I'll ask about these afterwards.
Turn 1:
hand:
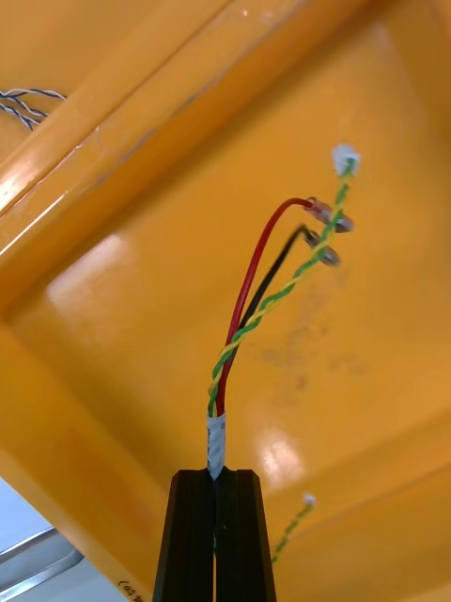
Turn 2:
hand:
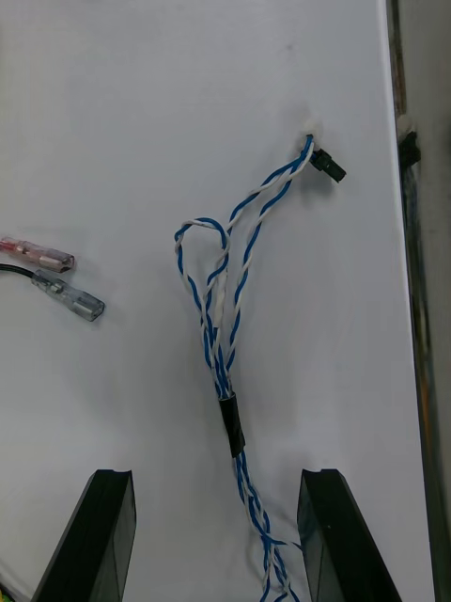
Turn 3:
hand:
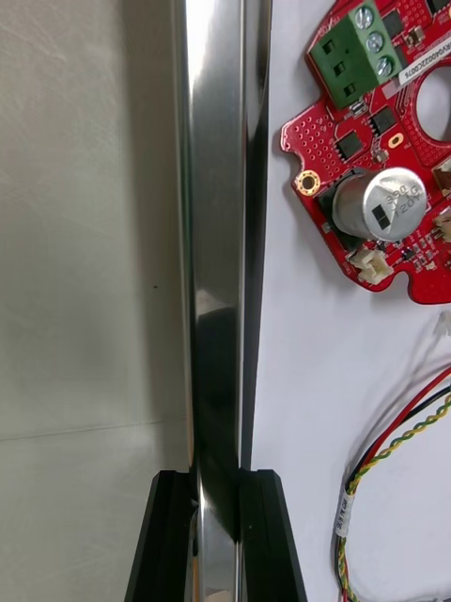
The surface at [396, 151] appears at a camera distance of 106 millimeters.
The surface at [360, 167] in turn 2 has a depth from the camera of 104 millimeters.
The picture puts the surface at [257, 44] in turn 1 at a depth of 131 millimeters.
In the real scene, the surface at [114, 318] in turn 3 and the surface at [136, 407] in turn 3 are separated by 30 millimeters, point to point.
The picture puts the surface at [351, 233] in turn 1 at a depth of 210 millimeters.
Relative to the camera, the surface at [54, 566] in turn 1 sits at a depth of 277 millimeters.
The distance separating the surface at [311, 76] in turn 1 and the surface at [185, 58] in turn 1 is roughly 85 millimeters.
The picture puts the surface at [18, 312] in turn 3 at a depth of 92 millimeters.
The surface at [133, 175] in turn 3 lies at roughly 88 millimeters from the camera.
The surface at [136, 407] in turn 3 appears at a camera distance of 112 millimeters.
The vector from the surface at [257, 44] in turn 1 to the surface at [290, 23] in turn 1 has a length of 15 millimeters.
